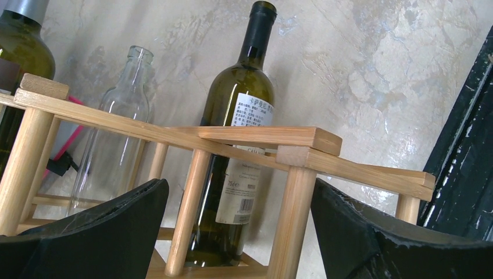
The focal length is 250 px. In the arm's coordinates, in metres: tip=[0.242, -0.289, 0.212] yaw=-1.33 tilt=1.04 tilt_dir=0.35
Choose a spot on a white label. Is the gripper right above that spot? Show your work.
White label: pixel (254, 110)
Where the gripper would land: (270, 188)
Gap right in the picture ≈ -0.003 m
Gap up in the picture ≈ 0.073 m
Picture right, in the arm's axes = (cos(yaw), sin(yaw)) = (cos(-1.33), sin(-1.33)) = (0.238, -0.971)
Picture up, in the arm's axes = (-sin(yaw), cos(yaw)) = (0.971, 0.238)
Move = gap right × picture right + gap up × picture up = -0.003 × (0.238, -0.971) + 0.073 × (0.971, 0.238) = (0.070, 0.020) m
Goal = tip + move = (0.242, -0.289) + (0.070, 0.020) = (0.312, -0.269) m
Length of the move = √(0.070² + 0.020²) = 0.073 m
Lined up (within 0.02 m)? 0.073 ≥ 0.02, so no
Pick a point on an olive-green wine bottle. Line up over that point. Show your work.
Olive-green wine bottle: pixel (26, 57)
Where the gripper would land: (270, 188)
Gap right in the picture ≈ -0.214 m
Gap up in the picture ≈ 0.121 m
Picture right, in the arm's axes = (cos(yaw), sin(yaw)) = (cos(-1.33), sin(-1.33)) = (0.238, -0.971)
Picture up, in the arm's axes = (-sin(yaw), cos(yaw)) = (0.971, 0.238)
Move = gap right × picture right + gap up × picture up = -0.214 × (0.238, -0.971) + 0.121 × (0.971, 0.238) = (0.067, 0.237) m
Goal = tip + move = (0.242, -0.289) + (0.067, 0.237) = (0.309, -0.052) m
Length of the move = √(0.067² + 0.237²) = 0.246 m
Lined up already (within 0.02 m)? 0.246 ≥ 0.02, so no
